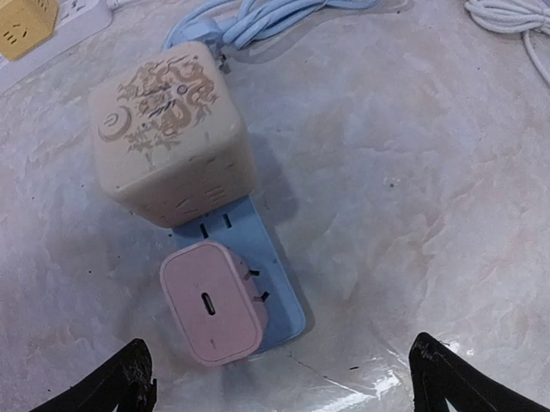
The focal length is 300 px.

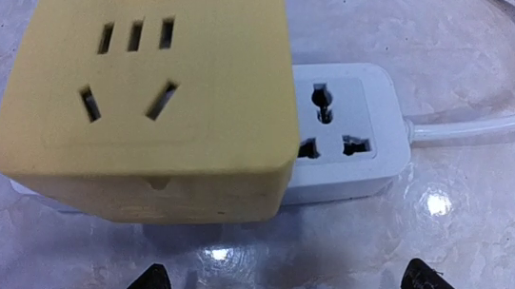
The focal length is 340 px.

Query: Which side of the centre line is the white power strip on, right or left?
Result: Right.
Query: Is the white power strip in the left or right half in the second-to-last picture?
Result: Left.
